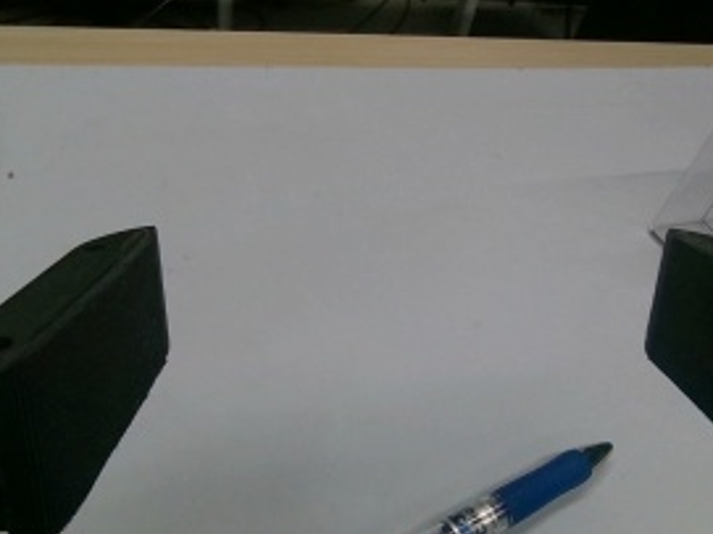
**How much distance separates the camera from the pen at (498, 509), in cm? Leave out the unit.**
18.4

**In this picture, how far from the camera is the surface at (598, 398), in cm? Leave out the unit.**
23.1

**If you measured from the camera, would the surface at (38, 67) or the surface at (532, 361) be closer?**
surface at (532, 361)

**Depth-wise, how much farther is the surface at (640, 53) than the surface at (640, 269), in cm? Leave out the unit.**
25.0

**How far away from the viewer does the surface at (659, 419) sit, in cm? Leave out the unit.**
22.8

